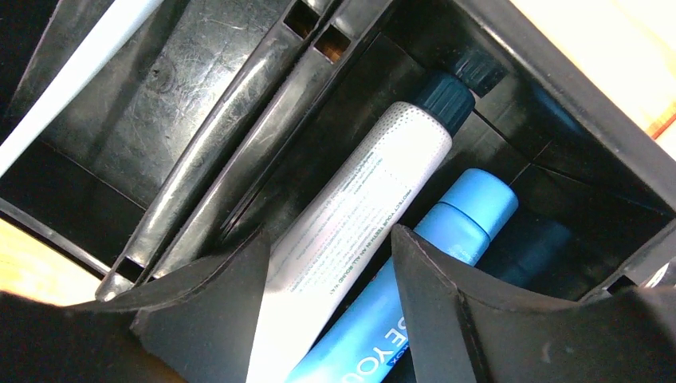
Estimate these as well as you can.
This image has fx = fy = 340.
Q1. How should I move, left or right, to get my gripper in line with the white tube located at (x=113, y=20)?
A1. Left.

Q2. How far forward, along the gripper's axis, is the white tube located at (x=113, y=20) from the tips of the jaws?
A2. Approximately 51 mm.

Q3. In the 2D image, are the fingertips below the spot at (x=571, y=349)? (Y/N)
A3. N.

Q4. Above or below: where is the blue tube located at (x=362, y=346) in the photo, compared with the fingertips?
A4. Below.

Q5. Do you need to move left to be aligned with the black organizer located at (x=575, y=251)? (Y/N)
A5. N.

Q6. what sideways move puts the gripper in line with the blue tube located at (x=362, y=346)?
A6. Right 18 mm.

